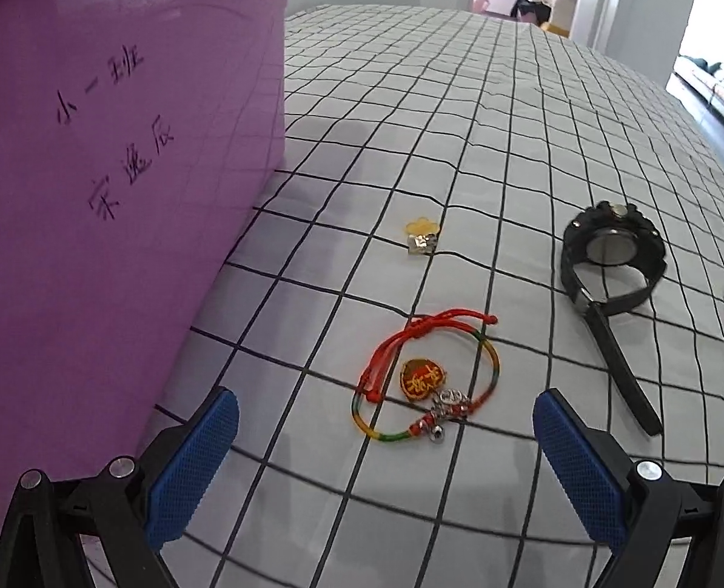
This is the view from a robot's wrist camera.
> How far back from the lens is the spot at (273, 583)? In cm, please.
approx. 11.4 centimeters
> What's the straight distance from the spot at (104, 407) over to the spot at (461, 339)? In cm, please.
approx. 16.5 centimeters
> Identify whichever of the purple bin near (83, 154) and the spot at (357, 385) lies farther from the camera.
the spot at (357, 385)
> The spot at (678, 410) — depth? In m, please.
approx. 0.150 meters
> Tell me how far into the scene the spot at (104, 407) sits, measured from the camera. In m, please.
approx. 0.113 meters
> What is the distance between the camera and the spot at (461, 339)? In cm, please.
approx. 18.2 centimeters
